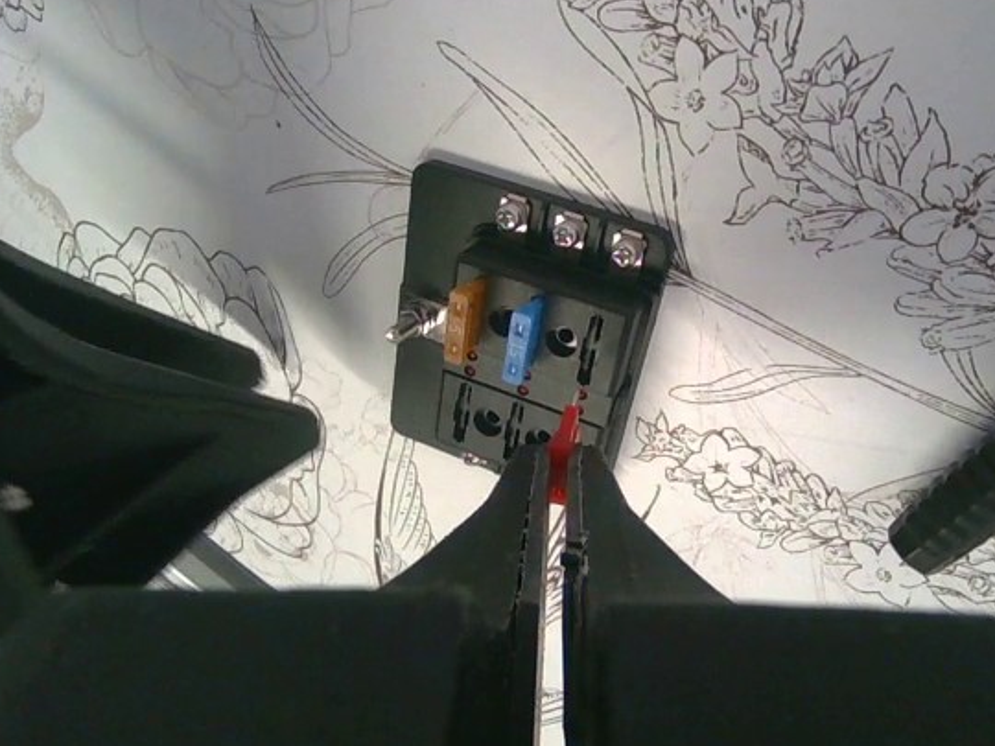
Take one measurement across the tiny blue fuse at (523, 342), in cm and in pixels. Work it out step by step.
Real size ≈ 2.0 cm
Edge pixels: (517, 384), (529, 302)
Apparent size = √((529 - 517)² + (384 - 302)²) = 83 px
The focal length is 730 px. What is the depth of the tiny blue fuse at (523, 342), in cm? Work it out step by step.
Depth = focal length × real size / apparent size = 730 × 2.0 / 83 = 17.6 cm
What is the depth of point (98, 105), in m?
0.22
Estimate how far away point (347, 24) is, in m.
0.18
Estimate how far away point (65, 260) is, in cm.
25.5
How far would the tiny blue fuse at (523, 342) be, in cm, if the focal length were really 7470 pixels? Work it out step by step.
Depth = focal length × real size / apparent size = 7470 × 2.0 / 83 = 180.0 cm
